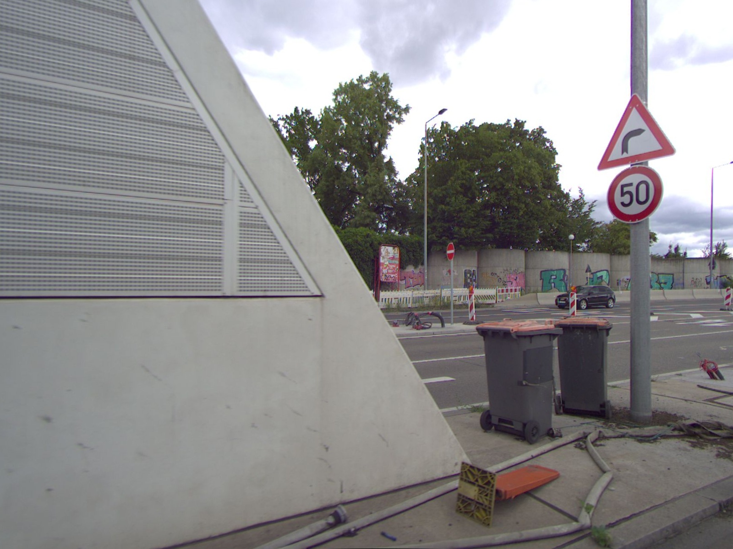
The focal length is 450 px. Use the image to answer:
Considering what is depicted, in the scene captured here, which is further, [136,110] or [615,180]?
[615,180]

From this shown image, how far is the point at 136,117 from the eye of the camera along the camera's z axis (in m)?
2.42

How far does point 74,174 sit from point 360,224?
31.5 meters

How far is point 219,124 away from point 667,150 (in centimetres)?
431

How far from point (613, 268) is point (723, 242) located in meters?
16.1

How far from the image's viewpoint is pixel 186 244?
251cm

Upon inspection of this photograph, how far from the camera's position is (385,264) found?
33336 mm

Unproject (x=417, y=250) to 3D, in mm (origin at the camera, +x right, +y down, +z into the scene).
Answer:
(3975, -1853, 35164)

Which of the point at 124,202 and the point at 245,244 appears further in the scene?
the point at 245,244

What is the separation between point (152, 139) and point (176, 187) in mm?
263

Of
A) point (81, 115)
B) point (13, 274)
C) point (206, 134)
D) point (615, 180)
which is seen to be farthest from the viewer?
point (615, 180)

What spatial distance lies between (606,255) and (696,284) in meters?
11.1

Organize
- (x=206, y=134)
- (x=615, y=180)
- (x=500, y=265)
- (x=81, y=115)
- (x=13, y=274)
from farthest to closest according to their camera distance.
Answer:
(x=500, y=265) > (x=615, y=180) > (x=206, y=134) > (x=81, y=115) > (x=13, y=274)

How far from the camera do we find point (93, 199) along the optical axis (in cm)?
234

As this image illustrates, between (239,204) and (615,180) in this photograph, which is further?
(615,180)

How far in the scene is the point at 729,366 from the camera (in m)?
7.91

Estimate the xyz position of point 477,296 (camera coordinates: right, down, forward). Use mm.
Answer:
(7246, 1385, 28961)

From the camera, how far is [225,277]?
103 inches

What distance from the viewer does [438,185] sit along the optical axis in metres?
36.3

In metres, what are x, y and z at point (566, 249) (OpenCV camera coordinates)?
(18.91, -2.31, 41.67)

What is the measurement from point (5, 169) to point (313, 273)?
5.15 ft

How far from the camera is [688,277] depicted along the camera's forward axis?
44657 mm

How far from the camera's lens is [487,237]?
40.3 m
